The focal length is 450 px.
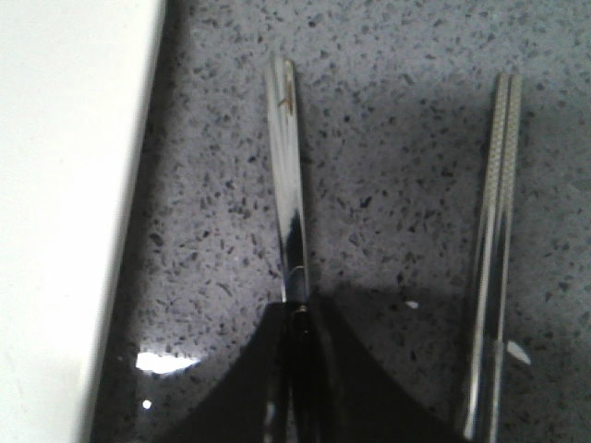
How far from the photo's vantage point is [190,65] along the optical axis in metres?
0.138

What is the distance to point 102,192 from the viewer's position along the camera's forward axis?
13.2 centimetres

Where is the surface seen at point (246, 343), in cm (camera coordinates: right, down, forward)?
(-1.3, 3.7, 12.7)

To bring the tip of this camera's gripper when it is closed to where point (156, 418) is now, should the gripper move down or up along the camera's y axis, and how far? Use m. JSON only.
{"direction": "down", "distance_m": 0.025}

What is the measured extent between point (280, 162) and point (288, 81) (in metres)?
0.025

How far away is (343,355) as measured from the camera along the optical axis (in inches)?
3.37

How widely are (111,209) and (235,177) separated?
0.035 m

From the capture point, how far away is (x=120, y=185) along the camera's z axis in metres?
0.120

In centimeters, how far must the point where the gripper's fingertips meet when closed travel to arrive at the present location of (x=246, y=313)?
2.0

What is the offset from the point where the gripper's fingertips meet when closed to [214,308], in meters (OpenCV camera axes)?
(-0.025, -0.004, 0.012)

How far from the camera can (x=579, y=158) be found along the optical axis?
130 millimetres

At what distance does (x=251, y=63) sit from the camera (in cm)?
13.7

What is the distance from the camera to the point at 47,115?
0.445 feet

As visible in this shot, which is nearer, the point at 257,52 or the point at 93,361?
the point at 93,361

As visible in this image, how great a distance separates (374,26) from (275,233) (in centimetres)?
6.9

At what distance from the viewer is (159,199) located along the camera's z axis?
0.437ft

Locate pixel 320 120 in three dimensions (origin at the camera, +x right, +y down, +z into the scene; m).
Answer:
(0.008, -0.027, 0.134)

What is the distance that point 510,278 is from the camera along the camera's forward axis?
12.7 cm

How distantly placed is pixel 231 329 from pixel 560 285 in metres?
0.092

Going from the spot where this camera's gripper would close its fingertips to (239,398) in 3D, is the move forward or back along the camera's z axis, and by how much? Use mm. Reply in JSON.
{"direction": "back", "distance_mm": 44}

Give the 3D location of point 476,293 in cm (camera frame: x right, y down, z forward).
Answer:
(5.1, 2.3, 12.6)

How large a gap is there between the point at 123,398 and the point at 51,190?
62 millimetres

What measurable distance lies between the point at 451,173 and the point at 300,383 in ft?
0.234
